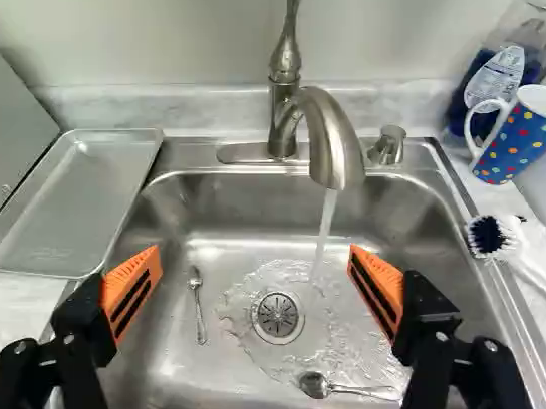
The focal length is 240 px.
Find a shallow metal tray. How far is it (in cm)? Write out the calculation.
Position in the image: (73, 200)
Edges: (24, 273), (132, 129)
Size in pixels = √((132 - 24)² + (273 - 129)²) = 180 px
Physical size ≈ 32.4 cm
Depth = focal length · physical size / size in pixels = 240 · 32.4 / 180 = 43.2 cm
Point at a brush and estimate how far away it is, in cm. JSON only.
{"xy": [495, 237], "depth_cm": 31.5}
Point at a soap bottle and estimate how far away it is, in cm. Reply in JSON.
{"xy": [499, 76], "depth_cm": 35.4}
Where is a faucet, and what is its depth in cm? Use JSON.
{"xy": [331, 141], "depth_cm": 21.6}
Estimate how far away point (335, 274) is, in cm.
53.1
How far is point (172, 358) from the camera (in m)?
0.466
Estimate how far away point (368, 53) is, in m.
0.420
